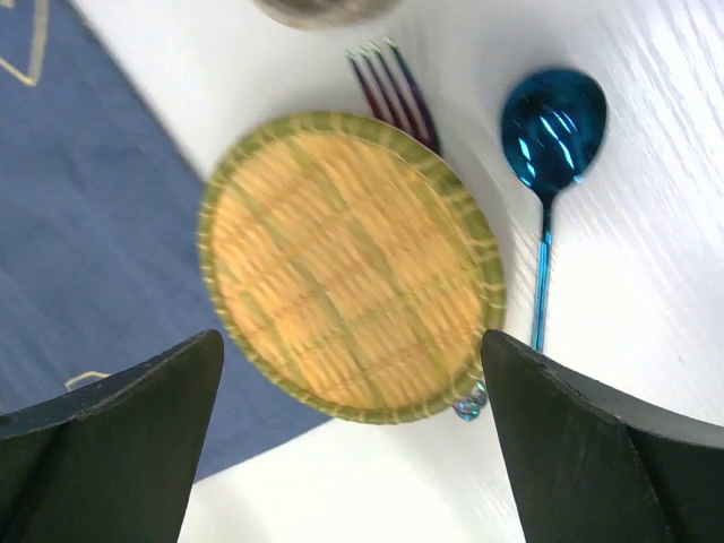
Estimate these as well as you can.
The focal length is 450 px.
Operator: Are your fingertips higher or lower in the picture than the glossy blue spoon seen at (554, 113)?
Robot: The fingertips are lower in the picture.
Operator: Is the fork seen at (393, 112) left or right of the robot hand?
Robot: Pretty sure it's right.
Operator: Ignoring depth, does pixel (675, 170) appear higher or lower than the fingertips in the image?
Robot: In the image, pixel (675, 170) appears higher than the fingertips.
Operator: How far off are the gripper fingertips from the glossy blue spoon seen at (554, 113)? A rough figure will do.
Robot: Distance is 113 mm.
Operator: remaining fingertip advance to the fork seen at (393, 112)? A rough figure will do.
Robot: 113 mm or so.
